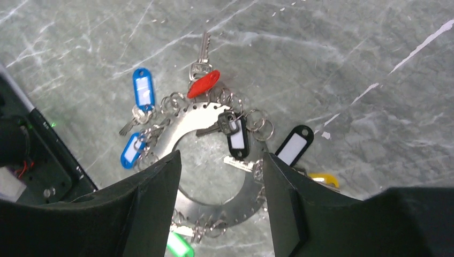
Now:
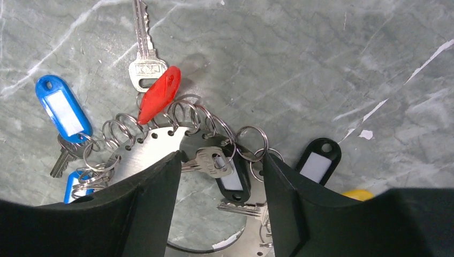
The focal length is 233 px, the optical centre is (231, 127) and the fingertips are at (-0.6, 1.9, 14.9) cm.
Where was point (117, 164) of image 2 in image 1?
[166, 126]
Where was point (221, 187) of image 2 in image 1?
[230, 146]
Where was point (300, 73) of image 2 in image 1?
[288, 89]
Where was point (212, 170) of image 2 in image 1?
[226, 129]
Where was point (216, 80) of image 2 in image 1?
[238, 86]
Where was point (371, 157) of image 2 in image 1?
[328, 152]
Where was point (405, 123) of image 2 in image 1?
[351, 131]
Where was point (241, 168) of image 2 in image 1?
[245, 134]
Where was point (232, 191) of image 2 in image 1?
[237, 149]
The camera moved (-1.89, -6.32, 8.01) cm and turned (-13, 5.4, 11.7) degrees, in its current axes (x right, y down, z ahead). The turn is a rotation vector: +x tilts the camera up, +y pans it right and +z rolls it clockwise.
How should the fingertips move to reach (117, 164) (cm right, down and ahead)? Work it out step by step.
In image 1: (166, 126)
Lens distortion: small
Without the rotation = (166, 126) rotated by (13, -5.4, -11.7) degrees = (136, 88)
Disparity in y = 88 - 164 = -76 px
Pixels from centre = 88 - 127 = -39 px
Depth = (focal length * move down - pixels from centre * move ahead) / disparity = (233 * (-6.32) - (-39) * 8.01) / (-76) = (-1472.56 - (-312.39)) / (-76) = -1160.17 / (-76) = 15.3 cm
Right of the camera = (x - centre x) * depth / focal length = (117 - 231) * 15.3 / 233 = -7.5 cm
Down from the camera = (y - centre y) * depth / focal length = (164 - 127) * 15.3 / 233 = 2.4 cm
From the fingertips = (right, down, depth) - fingertips = (-7.5, 2.4, 15.3) - (-0.6, 1.9, 14.9) = (-6.9, 0.5, 0.4) cm
Is that point where the fingertips would close? no
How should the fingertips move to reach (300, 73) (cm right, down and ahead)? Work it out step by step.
In image 1: (288, 89)
Lens distortion: small
Without the rotation = (288, 89) rotated by (13, -5.4, -11.7) degrees = (254, 24)
Disparity in y = 24 - 73 = -49 px
Pixels from centre = 24 - 127 = -103 px
Depth = (focal length * move down - pixels from centre * move ahead) / disparity = (233 * (-6.32) - (-103) * 8.01) / (-49) = (-1472.56 - (-825.03)) / (-49) = -647.53 / (-49) = 13.2 cm
Right of the camera = (x - centre x) * depth / focal length = (300 - 231) * 13.2 / 233 = 3.9 cm
Down from the camera = (y - centre y) * depth / focal length = (73 - 127) * 13.2 / 233 = -3.1 cm
From the fingertips = (right, down, depth) - fingertips = (3.9, -3.1, 13.2) - (-0.6, 1.9, 14.9) = (4.5, -5.0, -1.7) cm
Is that point where the fingertips would close? no
